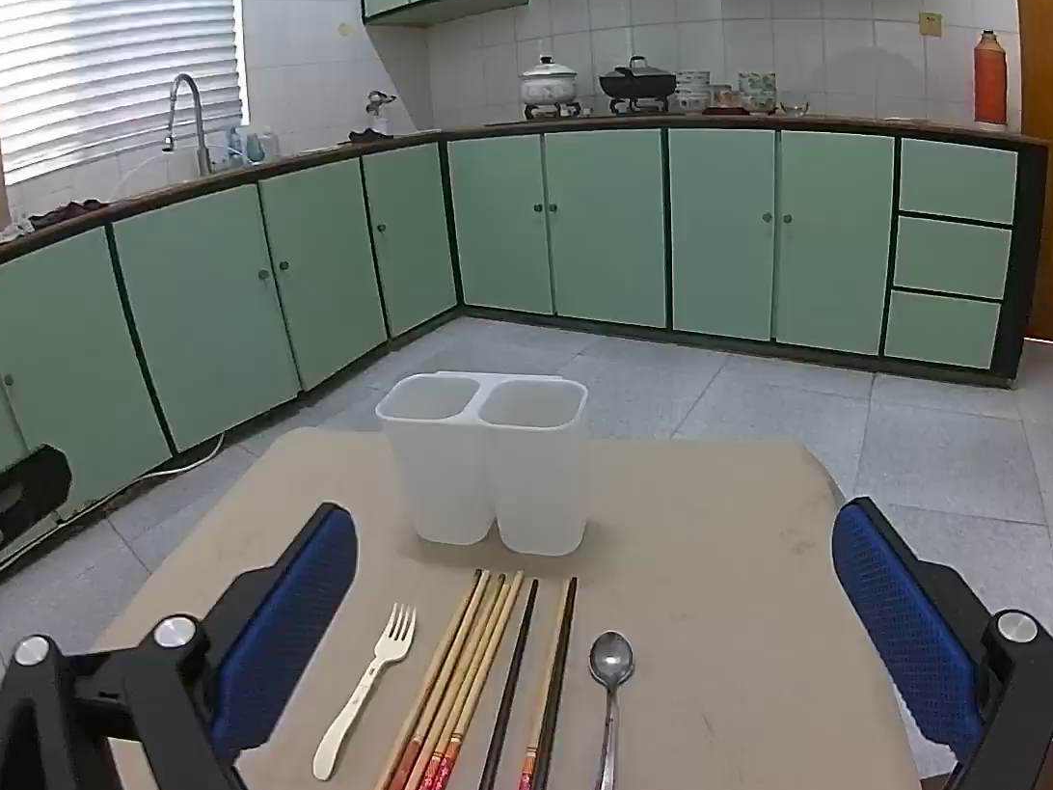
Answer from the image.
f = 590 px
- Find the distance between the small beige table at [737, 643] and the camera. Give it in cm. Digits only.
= 34.1
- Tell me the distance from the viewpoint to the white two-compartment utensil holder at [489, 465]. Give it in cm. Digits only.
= 41.0
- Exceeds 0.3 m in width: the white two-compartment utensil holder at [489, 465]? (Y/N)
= N
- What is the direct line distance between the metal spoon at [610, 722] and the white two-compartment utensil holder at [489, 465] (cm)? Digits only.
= 19.7
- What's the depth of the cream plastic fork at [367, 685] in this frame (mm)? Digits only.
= 310
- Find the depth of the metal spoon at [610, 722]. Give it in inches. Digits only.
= 11.5
